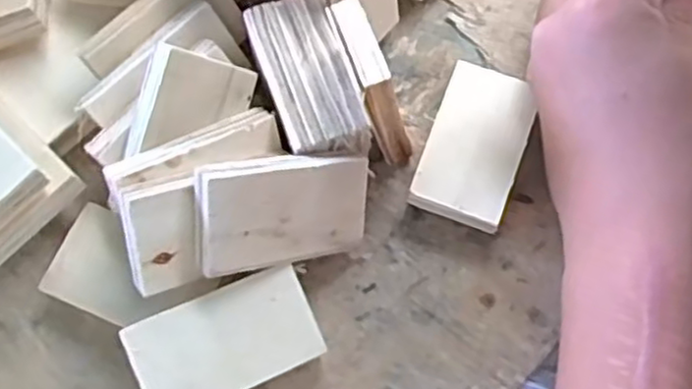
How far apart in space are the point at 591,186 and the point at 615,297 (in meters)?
0.043

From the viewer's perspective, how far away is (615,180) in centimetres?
26.2

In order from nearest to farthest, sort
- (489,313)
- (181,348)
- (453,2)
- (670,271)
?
(670,271) → (181,348) → (489,313) → (453,2)

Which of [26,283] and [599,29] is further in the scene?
[26,283]

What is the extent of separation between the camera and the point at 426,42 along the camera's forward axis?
0.358 m

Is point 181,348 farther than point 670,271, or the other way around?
point 181,348

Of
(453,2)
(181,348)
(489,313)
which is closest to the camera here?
(181,348)

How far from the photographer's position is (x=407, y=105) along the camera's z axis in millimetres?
346

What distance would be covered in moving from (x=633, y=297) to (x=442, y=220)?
0.093 metres

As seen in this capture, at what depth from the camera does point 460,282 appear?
0.311m

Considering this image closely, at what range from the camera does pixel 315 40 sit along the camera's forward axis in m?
0.310

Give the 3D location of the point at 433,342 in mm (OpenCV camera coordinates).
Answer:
(37, 63, 303)

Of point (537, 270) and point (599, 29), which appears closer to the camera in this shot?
point (599, 29)

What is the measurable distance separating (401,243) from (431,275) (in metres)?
0.019

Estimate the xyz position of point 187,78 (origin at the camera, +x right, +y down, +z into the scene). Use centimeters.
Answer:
(-6.4, -4.7, 28.9)

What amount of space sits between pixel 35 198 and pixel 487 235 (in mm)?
192

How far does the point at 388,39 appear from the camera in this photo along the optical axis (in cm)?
36.1

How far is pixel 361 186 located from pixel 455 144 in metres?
0.050

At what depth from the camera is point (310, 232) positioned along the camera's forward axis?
294 mm

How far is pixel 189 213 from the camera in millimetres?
278

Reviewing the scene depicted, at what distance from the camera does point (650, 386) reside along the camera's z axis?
240 millimetres

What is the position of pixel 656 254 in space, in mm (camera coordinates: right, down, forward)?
(108, 21, 250)
